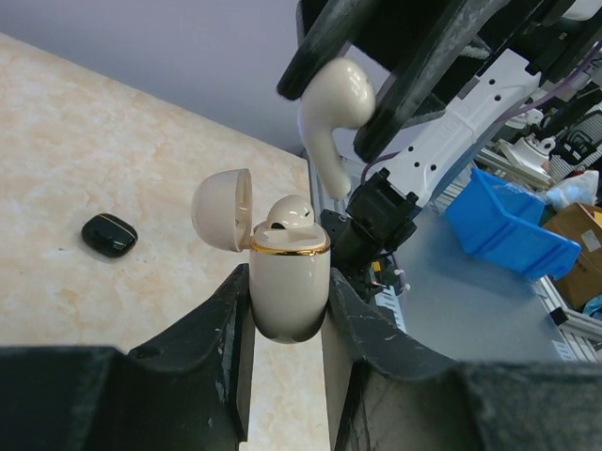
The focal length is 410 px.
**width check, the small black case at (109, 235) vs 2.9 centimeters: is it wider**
Yes

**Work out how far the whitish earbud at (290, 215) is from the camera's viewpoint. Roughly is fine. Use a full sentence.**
The camera sees the whitish earbud at (290, 215) at a depth of 11 centimeters.

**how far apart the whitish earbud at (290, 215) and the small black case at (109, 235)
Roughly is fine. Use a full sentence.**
Measured in 3D, the distance from the whitish earbud at (290, 215) to the small black case at (109, 235) is 37 centimeters.

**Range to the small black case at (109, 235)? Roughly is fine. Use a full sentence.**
The small black case at (109, 235) lies at roughly 43 centimeters from the camera.

